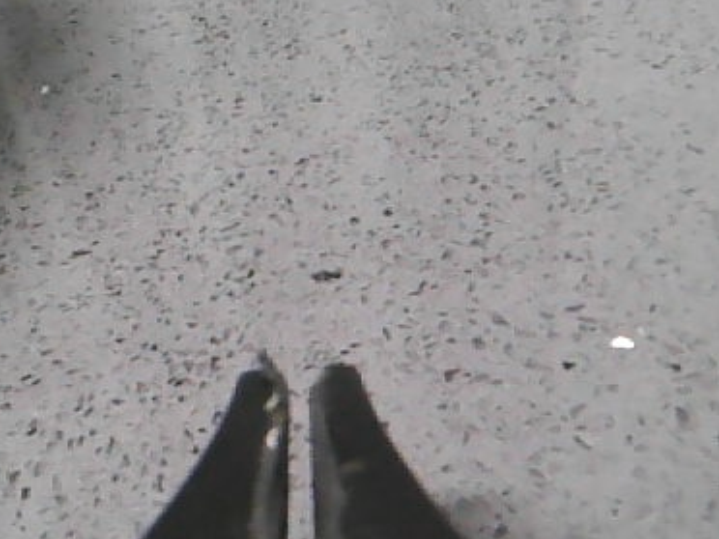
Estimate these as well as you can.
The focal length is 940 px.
How much farther off is the spot at pixel [200, 91] than the spot at pixel [68, 377]?
Approximately 7 centimeters
what's the real distance the spot at pixel [200, 91] to the spot at pixel [68, 377]
Approximately 10 centimeters
Is it the spot at pixel [426, 20] or the spot at pixel [430, 431] that's farther from the camera?
The spot at pixel [426, 20]
Distance of the spot at pixel [172, 503] from camera < 19 centimeters? Return a boolean.
True
Estimate the distance that separates the spot at pixel [430, 431] and the spot at pixel [60, 122].
Approximately 13 centimeters
Depth of the spot at pixel [468, 489] from the viewer?
Approximately 15 centimeters
how far the spot at pixel [426, 20] from the spot at pixel [468, 489]
Approximately 15 centimeters
Is the spot at pixel [60, 122] at less than 40 centimeters from the camera? Return a boolean.
True
